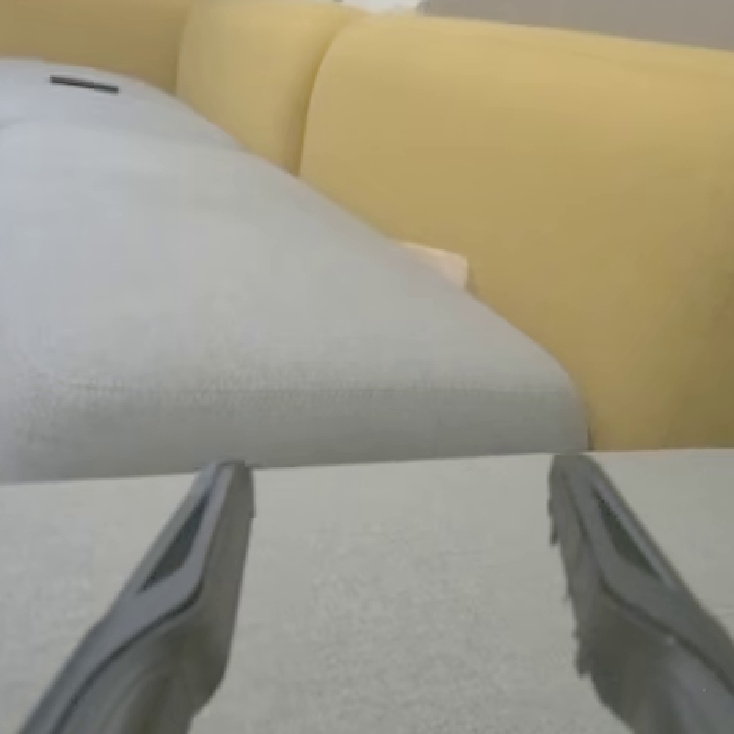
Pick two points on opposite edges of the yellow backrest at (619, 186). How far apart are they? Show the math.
Real span ≈ 43.6 cm
Edges: (588, 417), (639, 41)
Span in pixels = √((639 − 588)² + (417 − 41)²) = 379 px
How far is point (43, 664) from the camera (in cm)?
25.7
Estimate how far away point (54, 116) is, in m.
1.38
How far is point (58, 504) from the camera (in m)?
0.36
